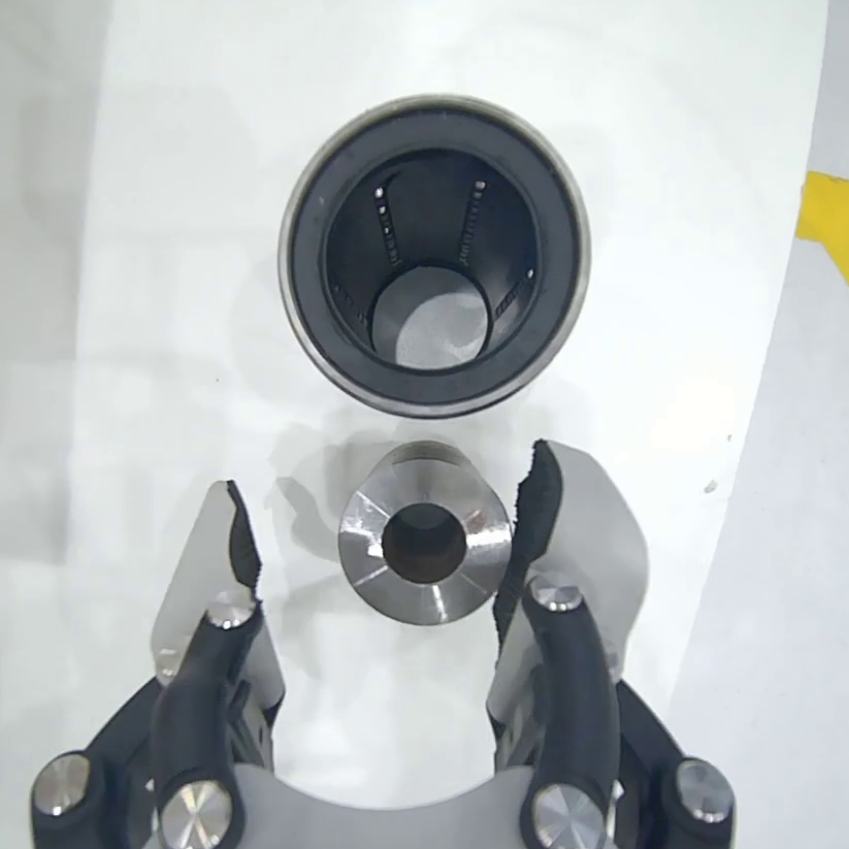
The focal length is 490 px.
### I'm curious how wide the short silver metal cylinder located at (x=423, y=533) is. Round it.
4cm

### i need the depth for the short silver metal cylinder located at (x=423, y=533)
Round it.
11cm

